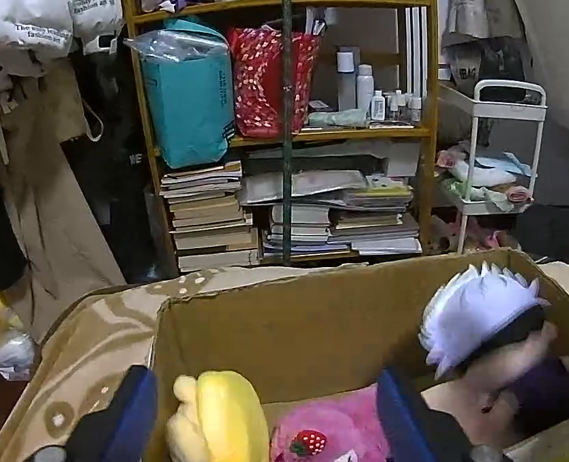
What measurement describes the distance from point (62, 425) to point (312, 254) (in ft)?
2.763

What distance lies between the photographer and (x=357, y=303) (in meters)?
0.263

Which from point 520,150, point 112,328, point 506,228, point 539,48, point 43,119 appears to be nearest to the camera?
point 112,328

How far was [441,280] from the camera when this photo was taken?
0.881 feet

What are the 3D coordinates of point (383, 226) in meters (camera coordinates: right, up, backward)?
(0.266, 0.014, -1.108)

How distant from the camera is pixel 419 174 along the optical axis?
1.073 meters

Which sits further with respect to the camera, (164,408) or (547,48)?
(547,48)

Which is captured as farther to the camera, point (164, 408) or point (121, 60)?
point (121, 60)

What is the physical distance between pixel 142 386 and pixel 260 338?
6.41 inches

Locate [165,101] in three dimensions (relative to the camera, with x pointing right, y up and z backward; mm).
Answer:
(-248, 276, -837)

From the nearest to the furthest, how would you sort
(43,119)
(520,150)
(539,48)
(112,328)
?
1. (112,328)
2. (43,119)
3. (539,48)
4. (520,150)

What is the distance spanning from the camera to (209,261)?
41.88 inches

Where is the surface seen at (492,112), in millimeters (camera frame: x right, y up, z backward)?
(438, 256, -789)

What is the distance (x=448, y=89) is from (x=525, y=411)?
35.68 inches

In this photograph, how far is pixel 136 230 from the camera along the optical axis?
1.048 m

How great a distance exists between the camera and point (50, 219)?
0.857m

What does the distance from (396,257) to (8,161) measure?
97.9cm

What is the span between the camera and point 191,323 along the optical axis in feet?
0.809

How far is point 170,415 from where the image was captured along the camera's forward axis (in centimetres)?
19.2

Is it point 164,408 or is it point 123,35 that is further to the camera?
point 123,35

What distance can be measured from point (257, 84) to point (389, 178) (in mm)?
429

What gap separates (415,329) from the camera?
28.0 centimetres

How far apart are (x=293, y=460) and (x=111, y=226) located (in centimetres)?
92.7
